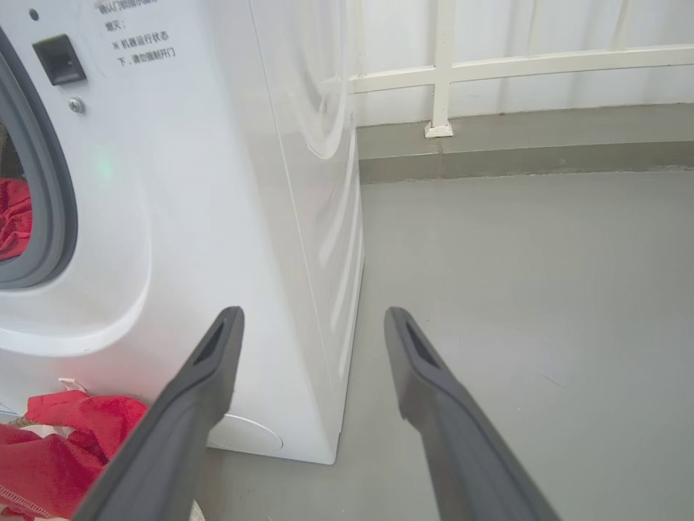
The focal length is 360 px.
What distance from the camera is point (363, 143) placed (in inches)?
43.69

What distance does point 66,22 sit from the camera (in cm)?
16.2

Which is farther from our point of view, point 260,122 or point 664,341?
point 664,341

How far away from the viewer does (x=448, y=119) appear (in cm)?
118.2

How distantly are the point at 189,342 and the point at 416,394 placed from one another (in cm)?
25.4

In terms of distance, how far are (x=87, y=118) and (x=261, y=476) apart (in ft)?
1.453

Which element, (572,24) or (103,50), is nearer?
(103,50)

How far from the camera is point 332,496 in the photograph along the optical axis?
414mm

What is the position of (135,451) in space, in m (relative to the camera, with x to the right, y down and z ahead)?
(-0.038, 0.035, 0.057)

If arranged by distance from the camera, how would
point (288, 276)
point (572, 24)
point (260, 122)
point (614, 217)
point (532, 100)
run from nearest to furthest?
1. point (260, 122)
2. point (288, 276)
3. point (614, 217)
4. point (572, 24)
5. point (532, 100)

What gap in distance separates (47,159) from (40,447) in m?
0.256

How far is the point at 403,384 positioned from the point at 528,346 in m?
0.565

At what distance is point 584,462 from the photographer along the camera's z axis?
433mm

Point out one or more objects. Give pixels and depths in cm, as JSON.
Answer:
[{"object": "white railing", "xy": [440, 65], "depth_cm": 100.7}]

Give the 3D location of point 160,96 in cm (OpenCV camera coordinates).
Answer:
(-8.8, -7.7, 16.2)

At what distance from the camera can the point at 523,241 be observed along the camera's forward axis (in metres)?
0.786

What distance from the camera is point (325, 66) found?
1.204ft

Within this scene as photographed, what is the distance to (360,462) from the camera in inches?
17.52
